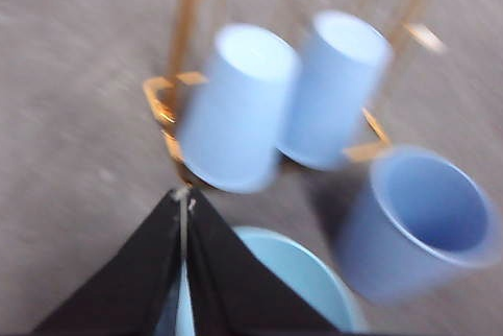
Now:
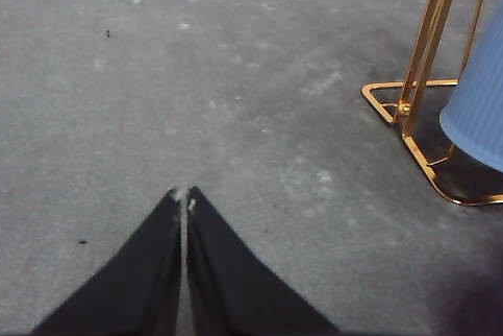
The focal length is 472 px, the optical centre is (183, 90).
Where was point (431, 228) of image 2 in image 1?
hidden
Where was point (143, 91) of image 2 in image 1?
out of view
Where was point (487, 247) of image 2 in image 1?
hidden
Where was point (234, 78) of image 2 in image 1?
[43, 81]
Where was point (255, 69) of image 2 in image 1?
[62, 69]
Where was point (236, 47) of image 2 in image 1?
[48, 43]
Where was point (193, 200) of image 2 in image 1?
on the gripper
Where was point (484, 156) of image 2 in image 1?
[196, 169]
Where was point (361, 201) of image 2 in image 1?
[127, 193]
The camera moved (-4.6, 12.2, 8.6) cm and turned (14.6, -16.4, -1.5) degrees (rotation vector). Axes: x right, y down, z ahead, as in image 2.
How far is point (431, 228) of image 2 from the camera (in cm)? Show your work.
Same point in image 1: hidden, so can't triangulate
Depth ~ 26.9 cm
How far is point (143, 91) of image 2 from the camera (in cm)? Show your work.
Same point in image 1: out of view, so can't triangulate
Depth ~ 38.1 cm
